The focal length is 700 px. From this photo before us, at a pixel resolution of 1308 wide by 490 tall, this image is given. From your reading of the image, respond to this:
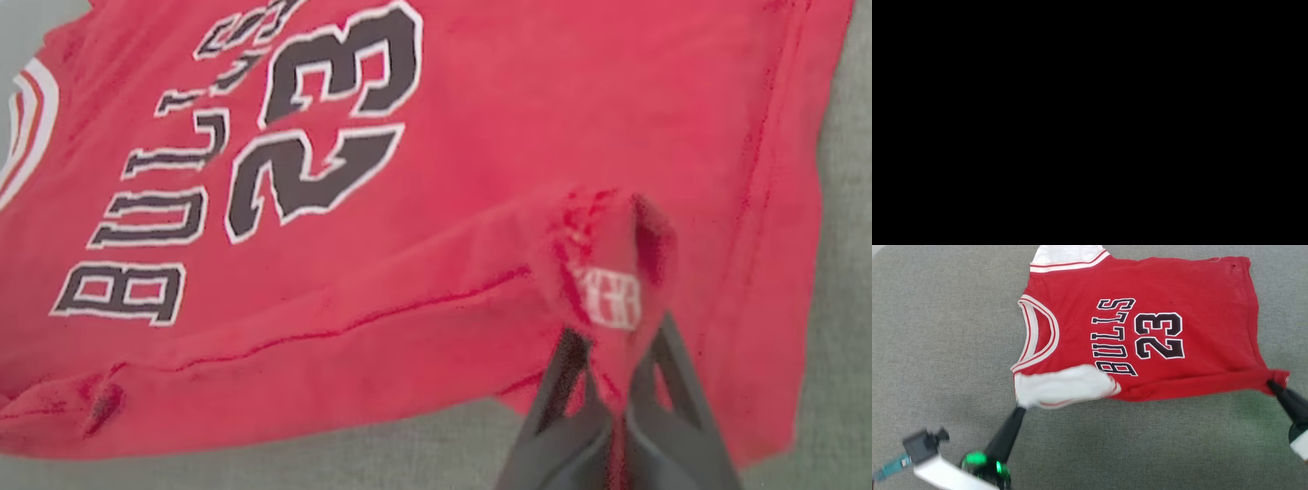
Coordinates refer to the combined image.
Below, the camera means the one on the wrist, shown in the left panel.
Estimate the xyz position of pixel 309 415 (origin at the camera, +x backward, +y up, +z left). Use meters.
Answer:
(-0.218, -0.049, 0.035)

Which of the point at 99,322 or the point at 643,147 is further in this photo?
the point at 99,322

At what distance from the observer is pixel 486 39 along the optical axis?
0.228 metres

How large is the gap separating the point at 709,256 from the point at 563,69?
3.16 inches

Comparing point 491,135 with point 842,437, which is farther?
point 491,135

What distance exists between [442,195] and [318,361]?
2.25 inches

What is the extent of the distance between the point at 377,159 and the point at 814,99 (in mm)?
136

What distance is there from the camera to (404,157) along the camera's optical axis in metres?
0.228

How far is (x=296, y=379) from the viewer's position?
0.685 ft

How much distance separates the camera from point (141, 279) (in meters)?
0.285

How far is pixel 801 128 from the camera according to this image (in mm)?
163

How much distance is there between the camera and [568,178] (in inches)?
7.33

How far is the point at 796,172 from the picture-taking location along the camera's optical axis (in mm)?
159

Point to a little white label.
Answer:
[613,299]

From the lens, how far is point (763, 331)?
0.494 ft

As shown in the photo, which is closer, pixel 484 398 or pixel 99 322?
pixel 484 398

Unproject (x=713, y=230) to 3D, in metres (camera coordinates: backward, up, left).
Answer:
(-0.159, 0.003, -0.066)

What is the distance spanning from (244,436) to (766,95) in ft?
0.608
